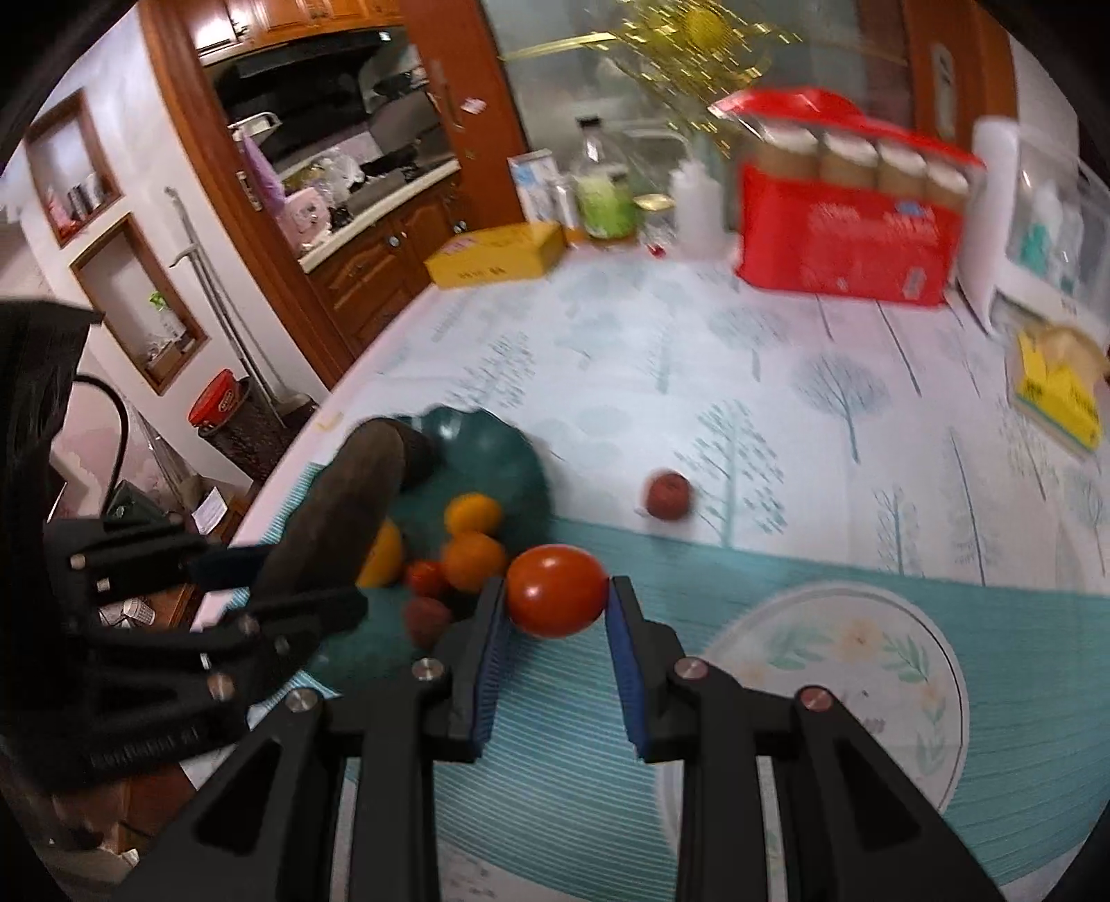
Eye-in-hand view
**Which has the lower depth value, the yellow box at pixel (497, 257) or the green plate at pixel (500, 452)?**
Pretty sure it's the green plate.

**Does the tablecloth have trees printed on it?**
Yes, the tablecloth has a pattern of blue-green trees.

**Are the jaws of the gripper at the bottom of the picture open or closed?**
The jaws are partly open, closed around a shiny red tomato held between their tips.

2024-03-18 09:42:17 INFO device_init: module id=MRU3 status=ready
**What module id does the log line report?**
The log line reports the module id MRU3.

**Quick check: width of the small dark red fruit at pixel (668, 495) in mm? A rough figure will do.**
Something like 32 mm.

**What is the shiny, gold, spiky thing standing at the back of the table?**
It looks like a decorative arrangement of glittery gold tinsel sprays.

